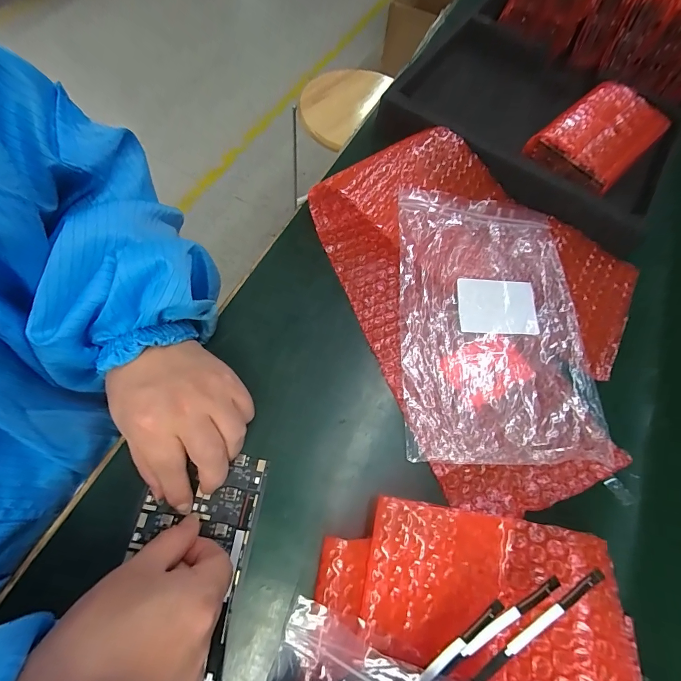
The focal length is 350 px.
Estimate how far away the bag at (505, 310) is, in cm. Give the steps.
Edge pixels: (505, 202), (505, 465)
Actual size ≈ 22.2 cm
Size in the image = 465 − 202 = 263 px
Depth = focal length × actual size ÷ size in the image = 350 × 22.2 ÷ 263 = 29.5 cm
